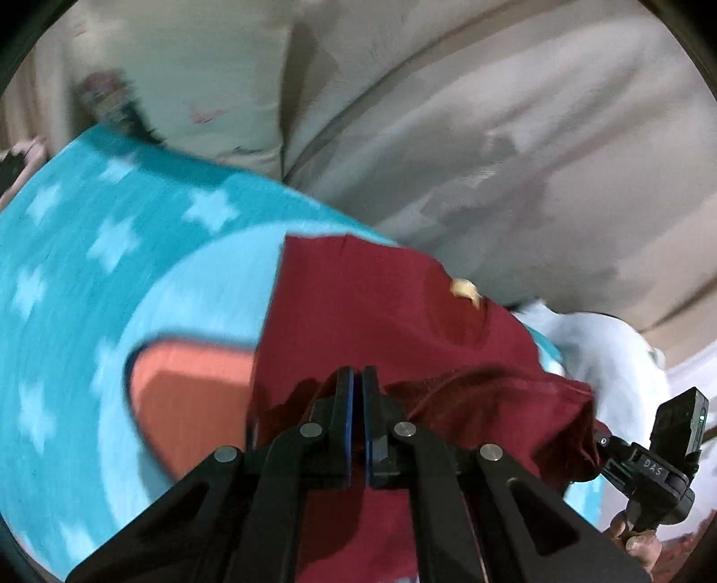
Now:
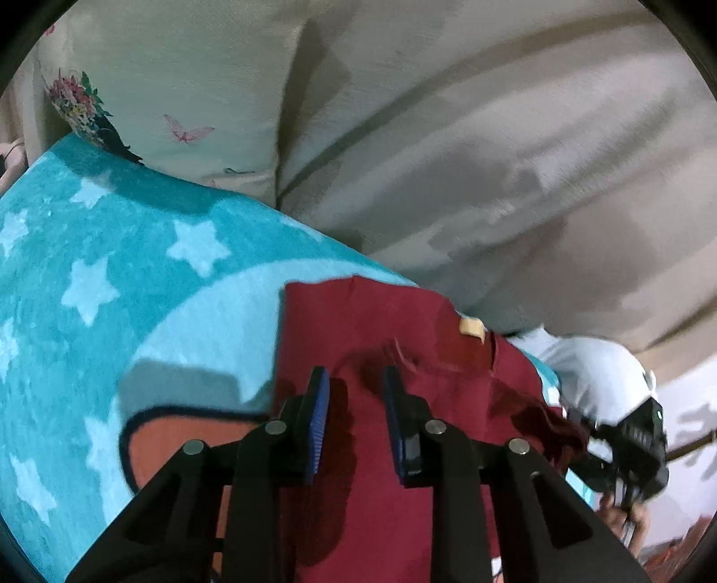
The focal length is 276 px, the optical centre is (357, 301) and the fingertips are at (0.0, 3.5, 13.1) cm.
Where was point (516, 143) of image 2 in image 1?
[488, 112]
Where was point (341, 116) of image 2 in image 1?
[333, 100]
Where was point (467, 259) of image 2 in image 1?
[458, 226]
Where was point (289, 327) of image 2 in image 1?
[285, 273]
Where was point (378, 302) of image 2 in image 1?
[369, 259]
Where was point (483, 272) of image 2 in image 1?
[476, 240]
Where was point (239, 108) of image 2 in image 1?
[244, 93]
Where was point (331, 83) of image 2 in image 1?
[323, 73]
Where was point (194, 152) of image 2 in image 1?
[208, 132]
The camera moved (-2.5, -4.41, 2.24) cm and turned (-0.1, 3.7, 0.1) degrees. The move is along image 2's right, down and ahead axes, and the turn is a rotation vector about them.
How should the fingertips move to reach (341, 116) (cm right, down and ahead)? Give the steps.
Same point in image 1: (333, 100)
Lens distortion: too large to triangulate
Estimated depth ≈ 19.9 cm
Right of the camera ≈ -1.3 cm
Down from the camera ≈ -15.9 cm
Offset = (right, down, depth) − fingertips = (-1.3, -15.9, 19.9) − (0.0, 3.5, 13.1) = (-1.3, -19.4, 6.8) cm
Between the fingers? no
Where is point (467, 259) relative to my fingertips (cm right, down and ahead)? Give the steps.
Same point in image 1: (458, 226)
Lens distortion: too large to triangulate
Estimated depth ≈ 30.6 cm
Right of the camera ≈ 13.1 cm
Down from the camera ≈ -5.0 cm
Offset = (right, down, depth) − fingertips = (13.1, -5.0, 30.6) − (0.0, 3.5, 13.1) = (13.1, -8.5, 17.5) cm
Between the fingers? no
